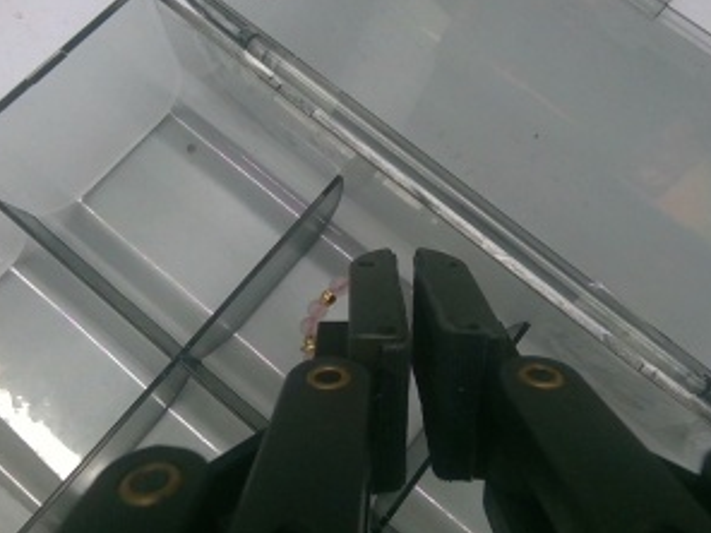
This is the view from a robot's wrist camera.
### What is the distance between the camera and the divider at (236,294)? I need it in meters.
approximately 0.131 m

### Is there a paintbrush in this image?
no

